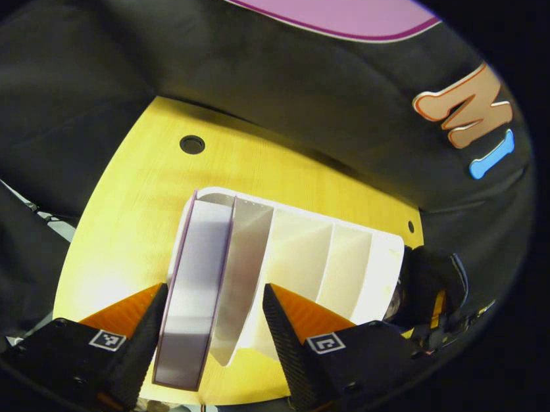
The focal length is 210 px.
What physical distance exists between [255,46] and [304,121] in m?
0.203

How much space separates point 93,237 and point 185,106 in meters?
0.384

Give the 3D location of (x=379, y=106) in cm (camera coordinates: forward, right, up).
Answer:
(29.5, 19.3, 18.5)

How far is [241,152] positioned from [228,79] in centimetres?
18.9

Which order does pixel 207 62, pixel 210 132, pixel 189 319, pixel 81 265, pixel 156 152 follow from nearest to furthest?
pixel 189 319 → pixel 81 265 → pixel 207 62 → pixel 156 152 → pixel 210 132

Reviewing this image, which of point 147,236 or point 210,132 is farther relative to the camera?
point 210,132

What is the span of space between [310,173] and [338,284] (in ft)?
1.060

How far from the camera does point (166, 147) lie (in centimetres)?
35.6

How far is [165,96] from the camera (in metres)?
0.353

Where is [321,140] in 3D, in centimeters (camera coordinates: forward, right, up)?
(45.0, 11.1, 16.4)

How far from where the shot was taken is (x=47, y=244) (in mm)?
270

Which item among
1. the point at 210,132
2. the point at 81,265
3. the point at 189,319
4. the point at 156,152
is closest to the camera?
the point at 189,319

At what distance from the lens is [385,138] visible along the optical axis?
0.384 meters

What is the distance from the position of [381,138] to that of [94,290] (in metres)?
0.607

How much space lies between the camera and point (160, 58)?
228 mm

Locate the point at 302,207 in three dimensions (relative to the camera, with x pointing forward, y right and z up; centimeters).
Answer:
(47.2, 6.2, -0.5)

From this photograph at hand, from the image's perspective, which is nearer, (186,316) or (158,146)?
(186,316)

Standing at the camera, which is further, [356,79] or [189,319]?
[356,79]

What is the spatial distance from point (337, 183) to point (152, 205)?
46.4 cm

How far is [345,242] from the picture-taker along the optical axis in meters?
0.308

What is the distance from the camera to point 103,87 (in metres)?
0.234

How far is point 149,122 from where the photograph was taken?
0.352 m

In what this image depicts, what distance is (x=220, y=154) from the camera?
41.5 cm
